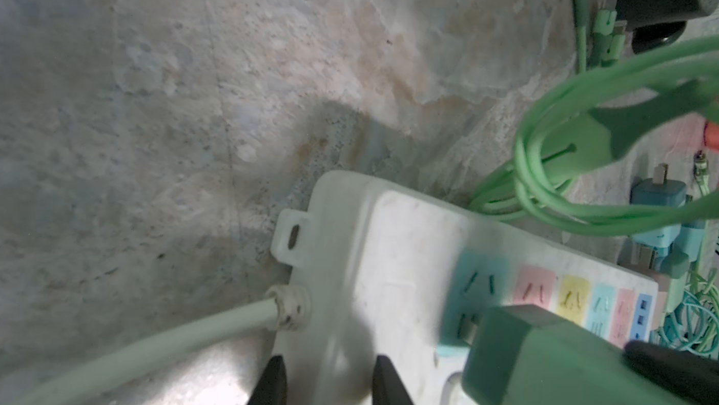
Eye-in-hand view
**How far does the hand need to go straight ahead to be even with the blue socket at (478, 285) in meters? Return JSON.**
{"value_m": 0.028}

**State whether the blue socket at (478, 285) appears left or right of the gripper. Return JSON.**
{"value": "right"}

